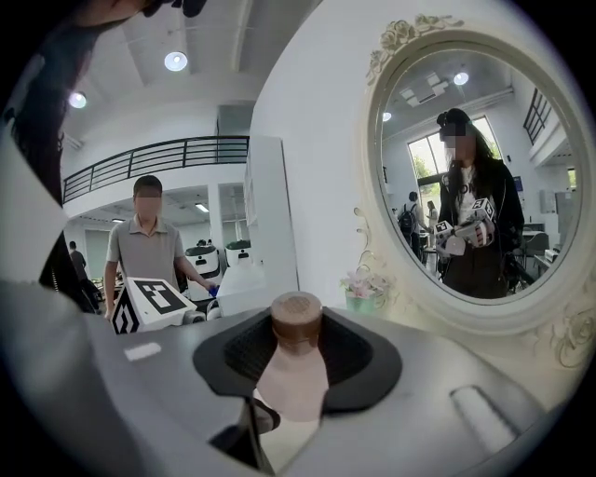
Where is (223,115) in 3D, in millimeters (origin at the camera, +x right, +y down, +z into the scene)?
(-2192, -3498, 3030)

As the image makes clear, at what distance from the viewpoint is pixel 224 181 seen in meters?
2.778

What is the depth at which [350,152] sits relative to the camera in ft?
1.257

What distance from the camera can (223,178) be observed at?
2770mm

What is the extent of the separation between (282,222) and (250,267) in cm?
94.5

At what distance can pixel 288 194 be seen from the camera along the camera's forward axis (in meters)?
1.024

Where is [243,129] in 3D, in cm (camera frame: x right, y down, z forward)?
(-155.6, -303.8, 325.0)

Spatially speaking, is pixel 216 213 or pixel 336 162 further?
pixel 216 213

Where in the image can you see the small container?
(292,373)

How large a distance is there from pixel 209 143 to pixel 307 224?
3789 millimetres

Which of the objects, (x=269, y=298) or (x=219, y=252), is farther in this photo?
(x=219, y=252)

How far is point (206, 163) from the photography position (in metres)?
2.785

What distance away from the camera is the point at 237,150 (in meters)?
3.060

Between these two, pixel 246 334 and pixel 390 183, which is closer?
pixel 246 334

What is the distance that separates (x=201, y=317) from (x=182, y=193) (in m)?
4.018

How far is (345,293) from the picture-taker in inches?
13.64

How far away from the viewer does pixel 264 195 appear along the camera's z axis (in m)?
0.964

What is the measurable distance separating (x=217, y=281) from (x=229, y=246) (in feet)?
2.025
